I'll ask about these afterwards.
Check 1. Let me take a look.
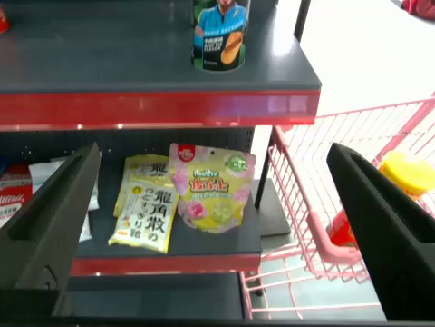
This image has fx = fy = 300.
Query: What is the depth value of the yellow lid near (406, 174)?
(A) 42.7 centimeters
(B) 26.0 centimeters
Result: A
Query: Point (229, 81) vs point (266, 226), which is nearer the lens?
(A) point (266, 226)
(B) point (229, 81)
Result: B
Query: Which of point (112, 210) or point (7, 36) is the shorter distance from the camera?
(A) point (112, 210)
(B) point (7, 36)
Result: B
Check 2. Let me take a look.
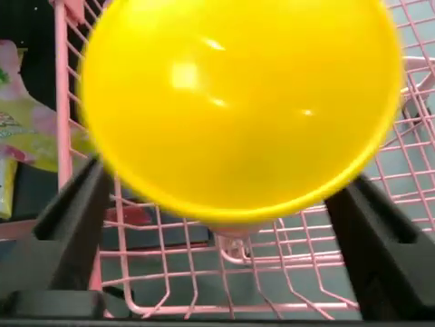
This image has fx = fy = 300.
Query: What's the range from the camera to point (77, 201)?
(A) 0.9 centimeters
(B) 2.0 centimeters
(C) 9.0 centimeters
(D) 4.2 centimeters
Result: C
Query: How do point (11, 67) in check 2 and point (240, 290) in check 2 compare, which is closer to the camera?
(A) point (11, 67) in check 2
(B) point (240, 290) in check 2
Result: A
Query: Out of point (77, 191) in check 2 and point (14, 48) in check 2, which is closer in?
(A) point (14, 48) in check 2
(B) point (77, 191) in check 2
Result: B
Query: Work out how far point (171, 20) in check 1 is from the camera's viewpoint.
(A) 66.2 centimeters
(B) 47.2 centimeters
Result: B
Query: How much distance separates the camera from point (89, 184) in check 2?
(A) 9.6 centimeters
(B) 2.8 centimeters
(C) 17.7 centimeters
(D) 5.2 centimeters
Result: A
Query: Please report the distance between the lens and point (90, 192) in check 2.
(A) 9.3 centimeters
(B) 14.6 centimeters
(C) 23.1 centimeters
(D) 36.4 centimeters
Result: A
